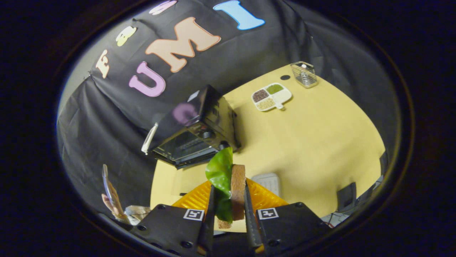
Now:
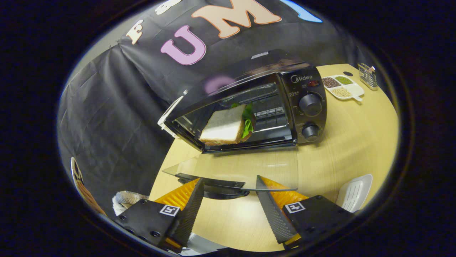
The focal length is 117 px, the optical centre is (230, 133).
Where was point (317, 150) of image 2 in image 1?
[239, 156]
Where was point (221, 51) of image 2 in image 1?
[177, 82]
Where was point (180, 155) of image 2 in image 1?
[163, 171]
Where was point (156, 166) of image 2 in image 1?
[149, 182]
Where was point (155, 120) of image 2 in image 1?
[139, 147]
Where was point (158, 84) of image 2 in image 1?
[134, 115]
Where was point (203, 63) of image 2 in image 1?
[166, 93]
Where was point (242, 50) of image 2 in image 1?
[192, 79]
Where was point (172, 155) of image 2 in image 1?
[158, 172]
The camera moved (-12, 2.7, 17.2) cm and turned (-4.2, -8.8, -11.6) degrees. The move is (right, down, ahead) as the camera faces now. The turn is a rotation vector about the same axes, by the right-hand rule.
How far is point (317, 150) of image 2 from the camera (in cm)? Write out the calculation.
Match in image 1: (239, 156)
Lens distortion: too large to triangulate
Depth ~ 20.6 cm
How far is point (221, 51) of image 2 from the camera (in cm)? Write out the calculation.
Match in image 1: (177, 82)
Lens distortion: too large to triangulate
Depth ~ 47.4 cm
